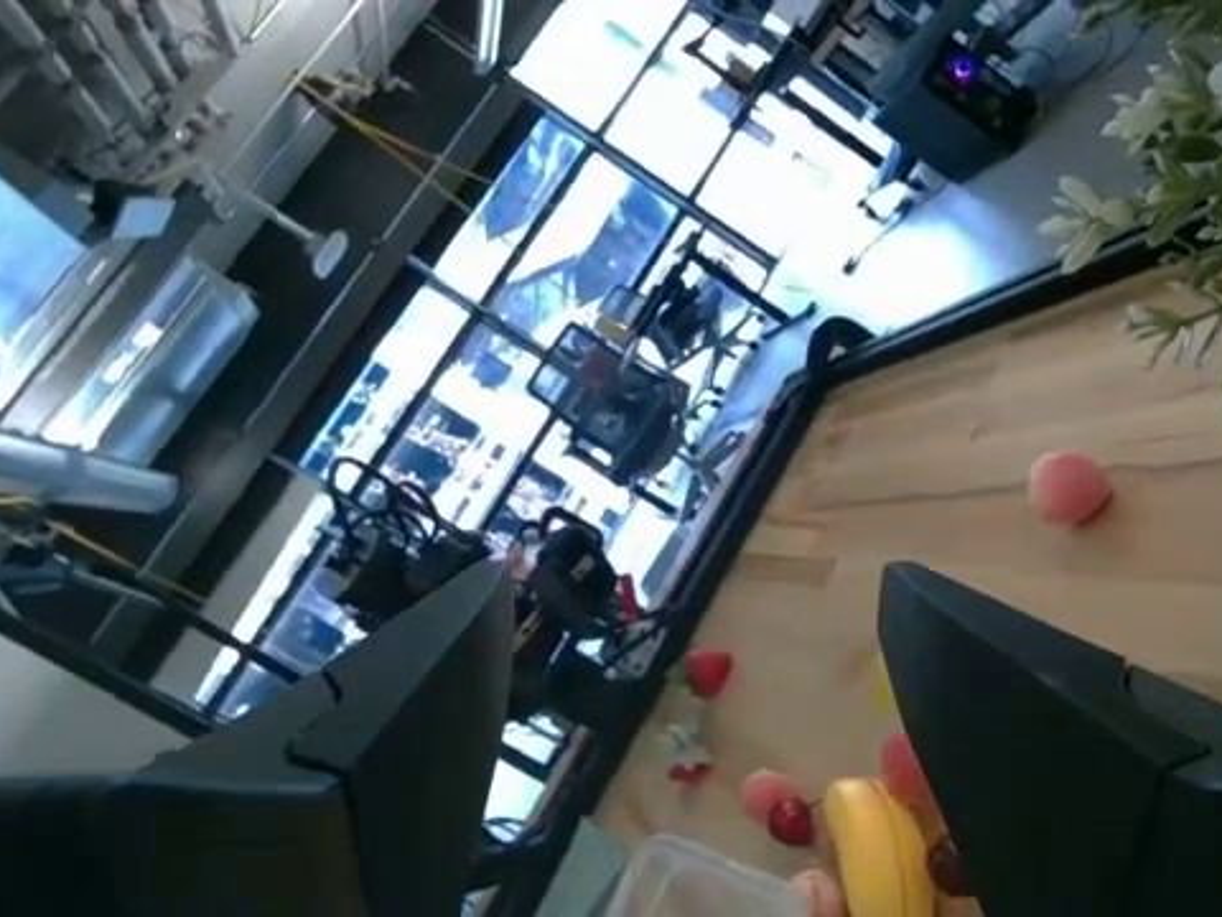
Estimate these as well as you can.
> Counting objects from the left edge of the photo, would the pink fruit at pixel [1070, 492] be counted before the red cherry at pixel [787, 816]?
no
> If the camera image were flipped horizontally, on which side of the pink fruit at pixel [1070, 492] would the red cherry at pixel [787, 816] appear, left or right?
right
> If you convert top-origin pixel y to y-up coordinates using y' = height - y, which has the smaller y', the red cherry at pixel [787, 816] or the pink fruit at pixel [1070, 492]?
the red cherry
